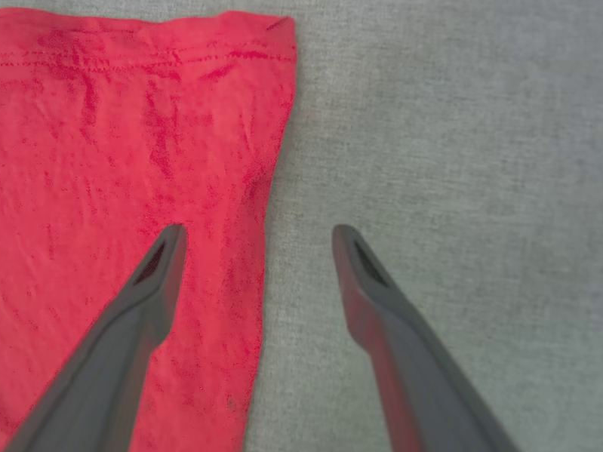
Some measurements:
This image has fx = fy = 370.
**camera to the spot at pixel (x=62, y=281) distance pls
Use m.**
0.157 meters

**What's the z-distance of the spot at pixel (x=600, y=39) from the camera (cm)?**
15.9 centimeters

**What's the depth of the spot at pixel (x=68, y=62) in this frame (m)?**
0.152 meters

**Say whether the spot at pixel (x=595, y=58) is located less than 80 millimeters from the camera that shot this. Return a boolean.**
false

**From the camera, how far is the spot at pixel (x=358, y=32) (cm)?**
15.7 centimeters

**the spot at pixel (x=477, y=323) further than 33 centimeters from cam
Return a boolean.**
false

